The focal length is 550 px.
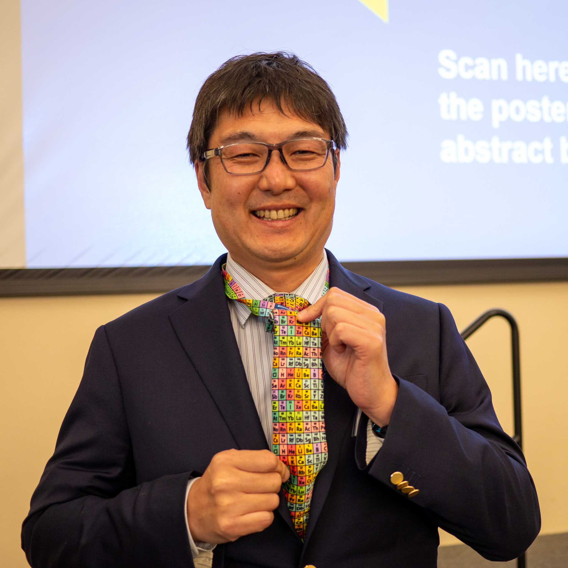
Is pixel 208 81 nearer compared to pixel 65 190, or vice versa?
pixel 208 81

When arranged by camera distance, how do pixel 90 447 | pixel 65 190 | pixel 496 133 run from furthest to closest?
pixel 496 133, pixel 65 190, pixel 90 447

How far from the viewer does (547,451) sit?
2924 millimetres

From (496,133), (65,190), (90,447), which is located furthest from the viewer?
(496,133)

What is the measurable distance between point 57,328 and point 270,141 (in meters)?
1.64

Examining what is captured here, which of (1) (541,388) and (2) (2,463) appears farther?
(1) (541,388)

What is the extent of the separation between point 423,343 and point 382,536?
417 millimetres

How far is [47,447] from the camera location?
2.40 meters

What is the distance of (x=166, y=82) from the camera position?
2434 millimetres

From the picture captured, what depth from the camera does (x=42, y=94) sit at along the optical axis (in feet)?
7.62

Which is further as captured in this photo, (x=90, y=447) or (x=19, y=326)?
(x=19, y=326)

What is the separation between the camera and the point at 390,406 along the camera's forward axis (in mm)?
1029

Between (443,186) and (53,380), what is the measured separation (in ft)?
6.74

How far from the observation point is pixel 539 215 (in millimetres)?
2814

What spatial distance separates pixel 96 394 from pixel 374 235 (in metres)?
1.76

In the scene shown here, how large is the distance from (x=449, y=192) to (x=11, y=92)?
2.05m

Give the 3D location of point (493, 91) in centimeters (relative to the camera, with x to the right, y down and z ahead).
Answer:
(106, -98, 277)

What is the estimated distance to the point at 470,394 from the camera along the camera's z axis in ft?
4.06

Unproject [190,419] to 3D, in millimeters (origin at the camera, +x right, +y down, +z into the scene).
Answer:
(-193, 281, 1133)

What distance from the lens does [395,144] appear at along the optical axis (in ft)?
8.77

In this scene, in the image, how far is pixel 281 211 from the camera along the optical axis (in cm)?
122

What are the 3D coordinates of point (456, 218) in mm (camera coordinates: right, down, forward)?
(862, -328, 2736)

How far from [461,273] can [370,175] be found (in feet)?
2.20
